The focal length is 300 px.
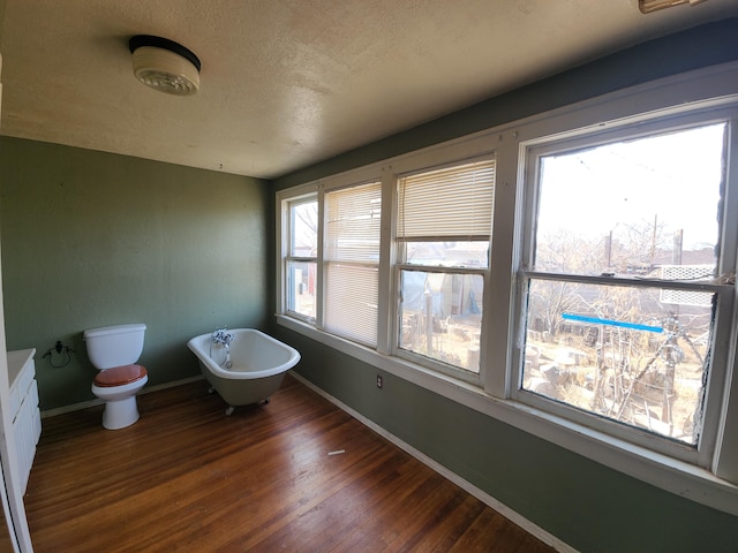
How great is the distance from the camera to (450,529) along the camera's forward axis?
5.41 ft

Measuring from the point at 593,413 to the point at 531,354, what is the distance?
0.37 meters

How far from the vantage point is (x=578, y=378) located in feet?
5.05

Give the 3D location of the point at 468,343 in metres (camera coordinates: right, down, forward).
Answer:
(0.65, 0.44, 1.95)

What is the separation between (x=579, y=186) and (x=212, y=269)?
3518 mm

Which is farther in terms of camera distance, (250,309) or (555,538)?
(250,309)

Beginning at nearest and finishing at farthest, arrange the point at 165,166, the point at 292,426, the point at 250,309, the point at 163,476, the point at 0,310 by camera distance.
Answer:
the point at 0,310 → the point at 163,476 → the point at 292,426 → the point at 165,166 → the point at 250,309

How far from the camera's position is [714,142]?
1.19 meters

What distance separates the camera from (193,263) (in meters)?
3.33

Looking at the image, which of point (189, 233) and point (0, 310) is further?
point (189, 233)

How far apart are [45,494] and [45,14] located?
8.32 ft

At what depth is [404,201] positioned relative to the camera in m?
2.27

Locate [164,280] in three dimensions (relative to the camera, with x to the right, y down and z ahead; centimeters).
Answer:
(-218, 4, 316)

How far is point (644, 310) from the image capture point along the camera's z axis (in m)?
1.34

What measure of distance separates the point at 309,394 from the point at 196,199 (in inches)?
97.2

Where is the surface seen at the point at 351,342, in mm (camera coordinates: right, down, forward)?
(-165, 612, 2740)

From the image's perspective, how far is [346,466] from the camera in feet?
6.93

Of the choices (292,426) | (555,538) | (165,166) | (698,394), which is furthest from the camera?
(165,166)

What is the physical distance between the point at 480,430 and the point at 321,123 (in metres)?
2.30

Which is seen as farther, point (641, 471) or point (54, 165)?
point (54, 165)

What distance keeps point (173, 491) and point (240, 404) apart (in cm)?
87

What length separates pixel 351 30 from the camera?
48.1 inches

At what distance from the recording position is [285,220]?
370cm
